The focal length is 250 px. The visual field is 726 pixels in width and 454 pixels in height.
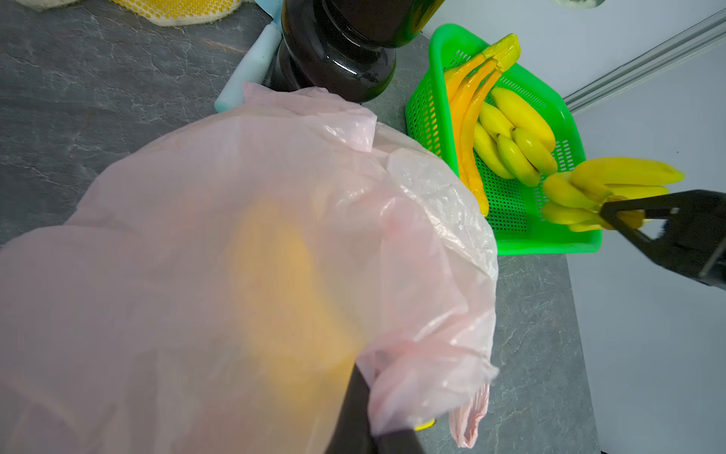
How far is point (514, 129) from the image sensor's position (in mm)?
392

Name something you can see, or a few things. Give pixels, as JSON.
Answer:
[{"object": "thin pink plastic bag", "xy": [235, 197]}]

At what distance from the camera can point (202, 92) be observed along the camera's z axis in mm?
234

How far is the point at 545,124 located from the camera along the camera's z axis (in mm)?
397

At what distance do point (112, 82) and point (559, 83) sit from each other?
79.4 centimetres

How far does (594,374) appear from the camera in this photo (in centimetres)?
53.1

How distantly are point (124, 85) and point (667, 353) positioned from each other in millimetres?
848

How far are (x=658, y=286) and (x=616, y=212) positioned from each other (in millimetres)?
402

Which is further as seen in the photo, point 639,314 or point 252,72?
point 639,314

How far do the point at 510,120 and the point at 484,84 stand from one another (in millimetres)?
79

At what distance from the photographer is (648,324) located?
48.4cm

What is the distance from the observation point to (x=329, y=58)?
19.6 cm

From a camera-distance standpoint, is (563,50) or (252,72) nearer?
(252,72)

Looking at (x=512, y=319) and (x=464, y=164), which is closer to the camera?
(x=464, y=164)

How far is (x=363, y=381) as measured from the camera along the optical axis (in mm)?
72

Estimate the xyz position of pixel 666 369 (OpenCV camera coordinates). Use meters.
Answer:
(0.542, 0.246, 0.459)

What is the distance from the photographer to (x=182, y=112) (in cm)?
22.3

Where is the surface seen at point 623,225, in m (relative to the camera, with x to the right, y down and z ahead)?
(0.241, 0.002, 0.239)
